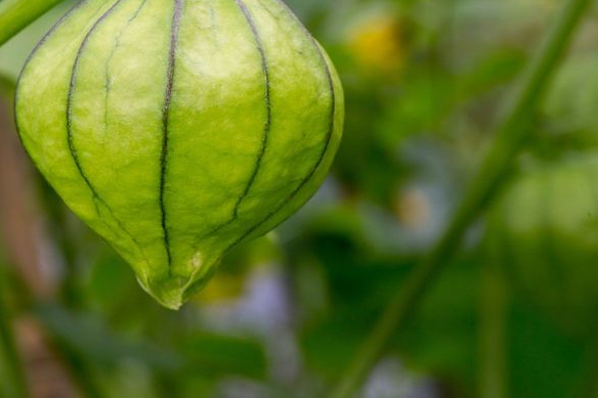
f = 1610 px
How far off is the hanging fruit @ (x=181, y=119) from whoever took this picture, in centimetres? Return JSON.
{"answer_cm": 21.4}
